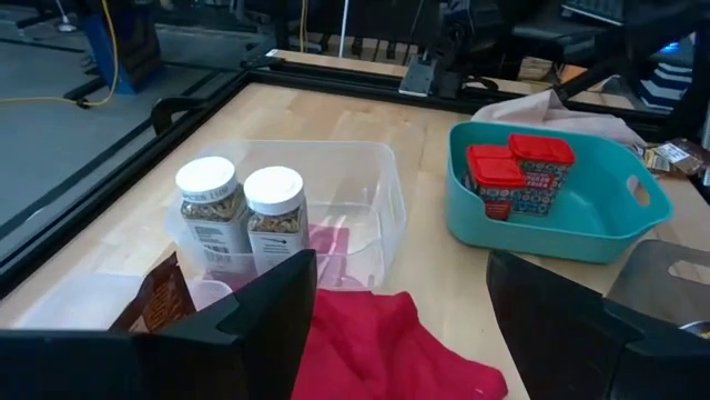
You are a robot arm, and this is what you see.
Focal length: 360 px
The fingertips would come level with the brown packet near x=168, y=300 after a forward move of 3.3 inches.
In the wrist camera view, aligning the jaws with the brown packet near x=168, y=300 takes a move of 4.9 inches left and 2.8 inches down.
